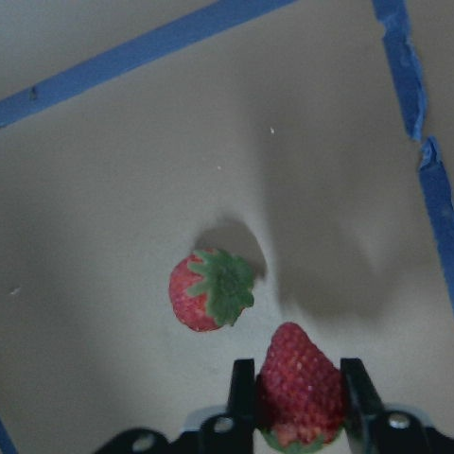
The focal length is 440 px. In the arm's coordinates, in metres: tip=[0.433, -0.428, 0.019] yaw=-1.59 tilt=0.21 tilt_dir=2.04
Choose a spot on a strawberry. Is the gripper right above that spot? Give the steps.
Strawberry: pixel (211, 281)
Where the gripper would land: (297, 386)
Gap right in the picture ≈ -0.030 m
Gap up in the picture ≈ 0.040 m
Picture right, in the arm's axes = (cos(yaw), sin(yaw)) = (cos(-1.59), sin(-1.59)) = (-0.019, -1.000)
Picture up, in the arm's axes = (-sin(yaw), cos(yaw)) = (1.000, -0.019)
Move = gap right × picture right + gap up × picture up = -0.030 × (-0.019, -1.000) + 0.040 × (1.000, -0.019) = (0.041, 0.029) m
New position = tip + move = (0.433, -0.428) + (0.041, 0.029) = (0.474, -0.399) m
Length of the move = √(0.041² + 0.029²) = 0.050 m
Lined up (within 0.02 m)? 0.050 ≥ 0.02, so no
